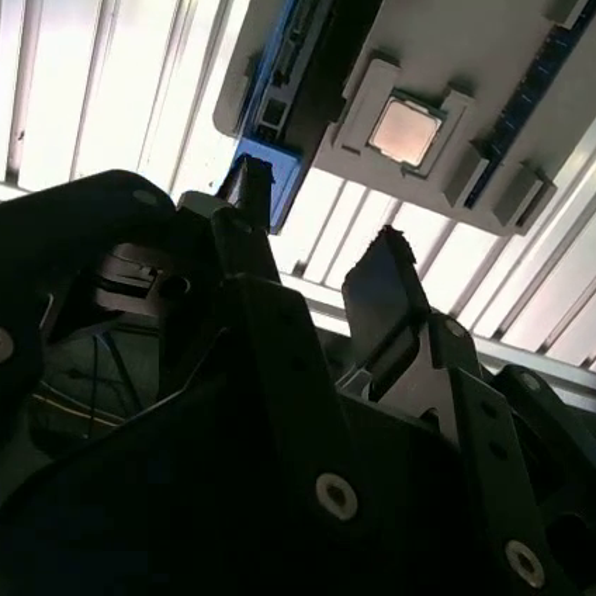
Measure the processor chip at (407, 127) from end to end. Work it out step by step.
Physical size ~ 3.2 cm
Edges: (392, 157), (418, 106)
Apparent size = sqrt((418 - 392)**2 + (157 - 106)**2) = 57 px
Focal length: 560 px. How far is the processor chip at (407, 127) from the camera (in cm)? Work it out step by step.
Depth = focal length * physical size / apparent size = 560 * 3.2 / 57 = 31.4 cm
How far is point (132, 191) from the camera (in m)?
0.11
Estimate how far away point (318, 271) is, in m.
0.39
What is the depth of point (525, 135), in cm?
32.7
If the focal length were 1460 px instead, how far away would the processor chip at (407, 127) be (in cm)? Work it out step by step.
Depth = focal length * physical size / apparent size = 1460 * 3.2 / 57 = 82.0 cm
